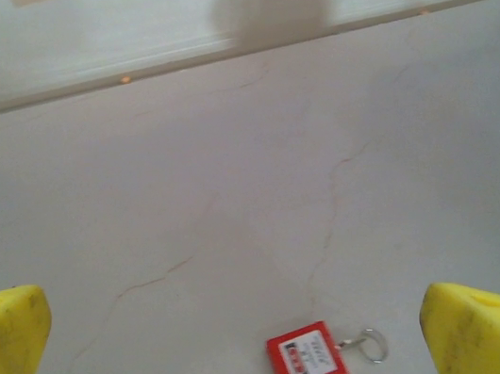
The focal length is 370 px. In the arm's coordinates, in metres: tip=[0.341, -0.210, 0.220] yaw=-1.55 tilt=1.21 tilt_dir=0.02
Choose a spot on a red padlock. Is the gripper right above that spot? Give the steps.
Red padlock: pixel (306, 357)
Where the gripper would land: below the image
Error right in the image ≈ 0.047 m
Error up in the image ≈ 0.039 m
Image right, in the arm's axes = (cos(yaw), sin(yaw)) = (cos(-1.55), sin(-1.55)) = (0.021, -1.000)
Image up, in the arm's axes = (-sin(yaw), cos(yaw)) = (1.000, 0.021)
Move = error right × image right + error up × image up = 0.047 × (0.021, -1.000) + 0.039 × (1.000, 0.021) = (0.040, -0.046) m
New position = tip + move = (0.341, -0.210) + (0.040, -0.046) = (0.381, -0.256) m
Distance to move = √(0.040² + (-0.046)²) = 0.061 m
Lined up (within 0.02 m)? 0.061 ≥ 0.02, so no
